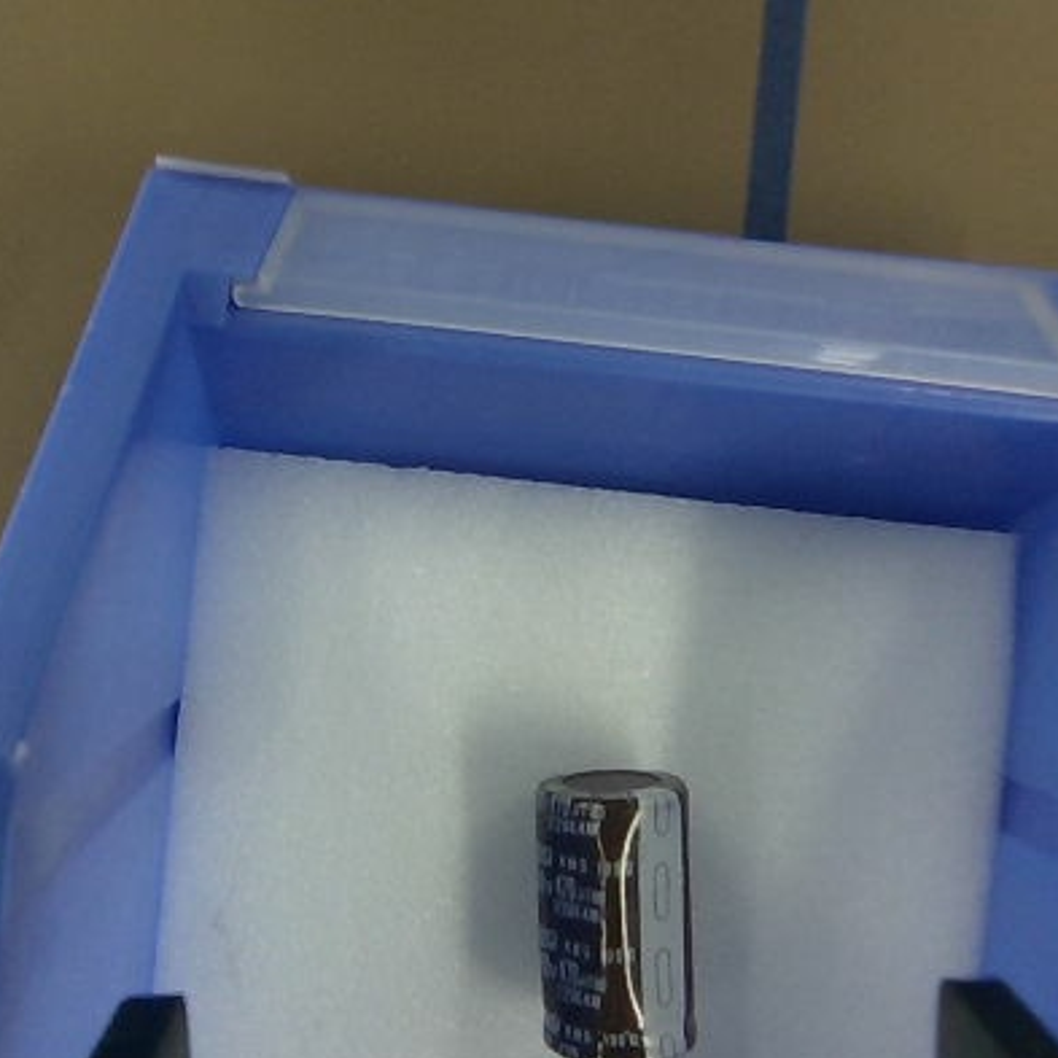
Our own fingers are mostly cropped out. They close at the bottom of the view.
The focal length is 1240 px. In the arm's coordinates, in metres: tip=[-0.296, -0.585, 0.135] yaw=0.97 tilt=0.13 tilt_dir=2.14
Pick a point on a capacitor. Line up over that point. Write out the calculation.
Capacitor: at (612, 825)
Spot straight below the gripper: (494, 845)
Offset right in the picture ≈ 0.020 m
Offset up in the picture ≈ 0.009 m
Picture right, in the arm's axes = (cos(yaw), sin(yaw)) = (cos(0.97), sin(0.97)) = (0.565, 0.825)
Picture up, in the arm's axes = (-sin(yaw), cos(yaw)) = (-0.825, 0.565)
Move = offset right · picture right + offset up · picture up = 0.020 · (0.565, 0.825) + 0.009 · (-0.825, 0.565) = (0.004, 0.022) m
New position = tip + move = (-0.296, -0.585) + (0.004, 0.022) = (-0.292, -0.563) m
Distance to move = √(0.004² + 0.022²) = 0.022 m
Lined up to begin with (within 0.02 m)? 0.022 ≥ 0.02, so no
